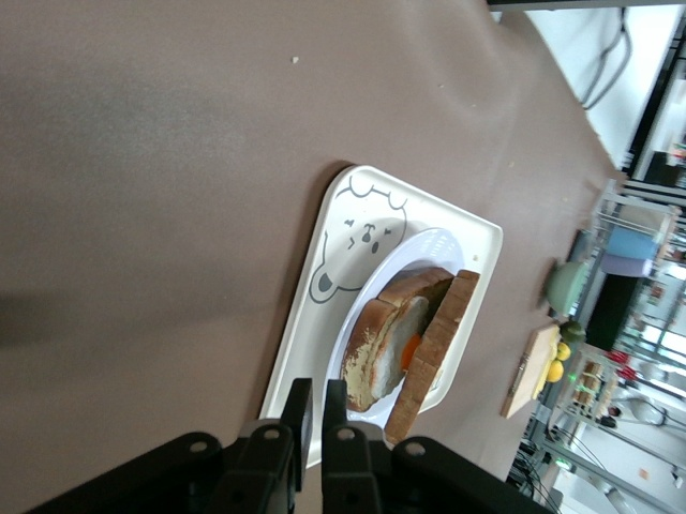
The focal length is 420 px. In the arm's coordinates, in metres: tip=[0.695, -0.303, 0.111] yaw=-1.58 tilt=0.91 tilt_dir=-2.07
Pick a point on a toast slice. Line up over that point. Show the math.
Toast slice: at (427, 359)
Where the gripper would land: (173, 315)
Error right in the image ≈ 0.122 m
Error up in the image ≈ -0.059 m
Image right, in the arm's axes = (cos(yaw), sin(yaw)) = (cos(-1.58), sin(-1.58)) = (-0.009, -1.000)
Image up, in the arm's axes = (-sin(yaw), cos(yaw)) = (1.000, -0.009)
Move = error right · image right + error up · image up = 0.122 · (-0.009, -1.000) + (-0.059) · (1.000, -0.009) = (-0.060, -0.121) m
Goal = tip + move = (0.695, -0.303) + (-0.060, -0.121) = (0.635, -0.424) m
Length of the move = √((-0.060)² + (-0.121)²) = 0.135 m
Lined up before the move (within 0.02 m)? 0.135 ≥ 0.02, so no
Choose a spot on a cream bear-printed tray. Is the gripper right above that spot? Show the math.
Cream bear-printed tray: at (370, 213)
Where the gripper would land: (173, 315)
Error right in the image ≈ 0.173 m
Error up in the image ≈ 0.012 m
Image right, in the arm's axes = (cos(yaw), sin(yaw)) = (cos(-1.58), sin(-1.58)) = (-0.009, -1.000)
Image up, in the arm's axes = (-sin(yaw), cos(yaw)) = (1.000, -0.009)
Move = error right · image right + error up · image up = 0.173 · (-0.009, -1.000) + 0.012 · (1.000, -0.009) = (0.010, -0.173) m
Goal = tip + move = (0.695, -0.303) + (0.010, -0.173) = (0.705, -0.476) m
Length of the move = √(0.010² + (-0.173)²) = 0.173 m
Lined up (within 0.02 m)? 0.173 ≥ 0.02, so no
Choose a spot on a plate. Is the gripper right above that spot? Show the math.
Plate: at (434, 246)
Where the gripper would land: (173, 315)
Error right in the image ≈ 0.226 m
Error up in the image ≈ -0.028 m (as if seen from straight overhead; perspective puts the point's pixel above the landing spot)
Image right, in the arm's axes = (cos(yaw), sin(yaw)) = (cos(-1.58), sin(-1.58)) = (-0.009, -1.000)
Image up, in the arm's axes = (-sin(yaw), cos(yaw)) = (1.000, -0.009)
Move = error right · image right + error up · image up = 0.226 · (-0.009, -1.000) + (-0.028) · (1.000, -0.009) = (-0.030, -0.226) m
Goal = tip + move = (0.695, -0.303) + (-0.030, -0.226) = (0.665, -0.529) m
Length of the move = √((-0.030)² + (-0.226)²) = 0.228 m
Lined up (within 0.02 m)? 0.228 ≥ 0.02, so no
